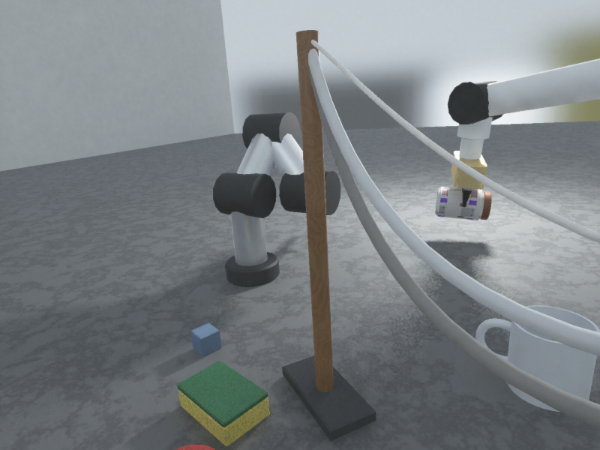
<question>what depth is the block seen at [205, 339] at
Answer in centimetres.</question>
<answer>55.5 centimetres</answer>
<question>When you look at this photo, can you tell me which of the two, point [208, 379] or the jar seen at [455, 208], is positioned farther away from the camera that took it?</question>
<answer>the jar seen at [455, 208]</answer>
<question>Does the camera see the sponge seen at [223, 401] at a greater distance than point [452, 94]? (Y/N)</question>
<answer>N</answer>
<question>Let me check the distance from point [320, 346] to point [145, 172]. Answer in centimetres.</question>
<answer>218.2 centimetres</answer>
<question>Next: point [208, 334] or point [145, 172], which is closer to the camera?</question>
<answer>point [208, 334]</answer>
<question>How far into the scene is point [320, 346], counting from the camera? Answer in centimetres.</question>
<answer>43.7 centimetres</answer>
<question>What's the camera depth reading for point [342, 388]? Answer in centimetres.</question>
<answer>45.8 centimetres</answer>
